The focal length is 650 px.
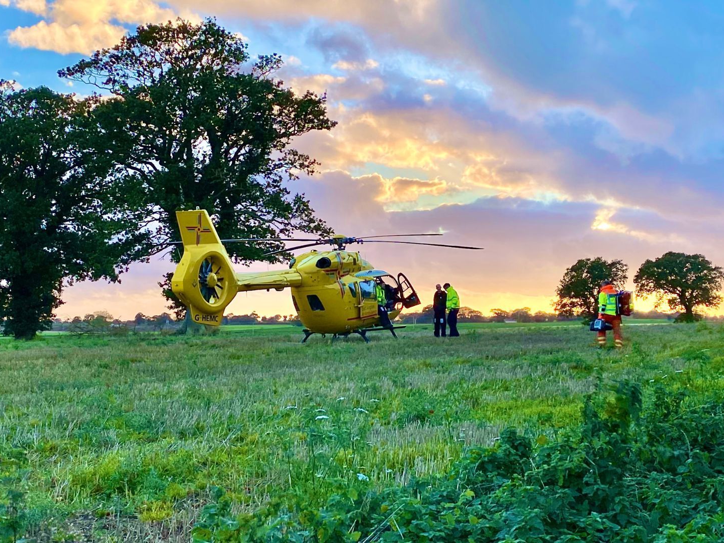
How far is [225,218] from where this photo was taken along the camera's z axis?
3601 cm

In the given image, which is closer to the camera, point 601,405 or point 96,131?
point 601,405

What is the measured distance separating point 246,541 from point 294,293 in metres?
19.3

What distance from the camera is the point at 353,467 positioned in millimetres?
5720

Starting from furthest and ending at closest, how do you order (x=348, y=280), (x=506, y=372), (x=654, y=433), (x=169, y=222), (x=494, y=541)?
1. (x=169, y=222)
2. (x=348, y=280)
3. (x=506, y=372)
4. (x=654, y=433)
5. (x=494, y=541)

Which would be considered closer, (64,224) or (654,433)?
(654,433)

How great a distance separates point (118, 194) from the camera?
34342 mm

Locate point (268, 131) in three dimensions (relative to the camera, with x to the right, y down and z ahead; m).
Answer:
(-5.21, -7.79, 36.75)

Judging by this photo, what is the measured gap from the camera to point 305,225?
3609 cm

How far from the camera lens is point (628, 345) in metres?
18.4

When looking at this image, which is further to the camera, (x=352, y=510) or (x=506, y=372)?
(x=506, y=372)

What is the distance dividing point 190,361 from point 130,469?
35.1 ft

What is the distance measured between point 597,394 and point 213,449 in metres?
4.05

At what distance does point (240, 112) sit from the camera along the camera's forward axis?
118ft

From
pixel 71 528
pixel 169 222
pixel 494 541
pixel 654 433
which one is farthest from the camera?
pixel 169 222

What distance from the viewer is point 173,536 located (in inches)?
183

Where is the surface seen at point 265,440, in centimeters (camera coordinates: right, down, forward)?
(-105, 184, 718)

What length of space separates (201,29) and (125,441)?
34.1 m

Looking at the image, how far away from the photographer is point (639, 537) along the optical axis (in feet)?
12.5

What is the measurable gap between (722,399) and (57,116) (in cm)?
4079

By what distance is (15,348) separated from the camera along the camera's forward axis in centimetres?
2379

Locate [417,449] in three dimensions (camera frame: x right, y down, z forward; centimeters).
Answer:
(55, 175, 642)

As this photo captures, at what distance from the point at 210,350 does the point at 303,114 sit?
20.6 metres
